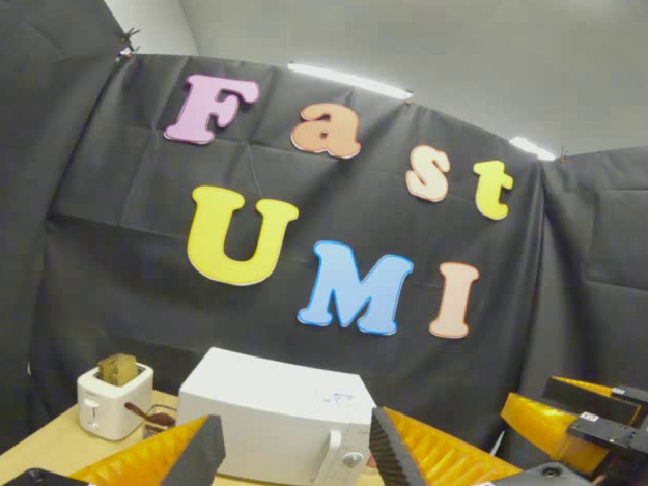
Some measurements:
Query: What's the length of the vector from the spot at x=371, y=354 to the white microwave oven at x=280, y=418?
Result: I get 24.3in.
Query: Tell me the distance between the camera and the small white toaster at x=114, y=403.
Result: I'd estimate 21.7in.
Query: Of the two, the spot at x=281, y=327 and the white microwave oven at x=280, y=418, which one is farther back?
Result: The spot at x=281, y=327 is further.
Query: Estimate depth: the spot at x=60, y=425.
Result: It's roughly 19.7in from the lens.
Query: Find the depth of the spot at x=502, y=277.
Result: Close to 48.7in.
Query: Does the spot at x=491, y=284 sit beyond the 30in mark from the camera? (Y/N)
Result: Y
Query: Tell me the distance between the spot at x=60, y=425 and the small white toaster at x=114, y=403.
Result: Around 8.4in, point to point.
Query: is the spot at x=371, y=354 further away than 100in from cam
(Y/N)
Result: N
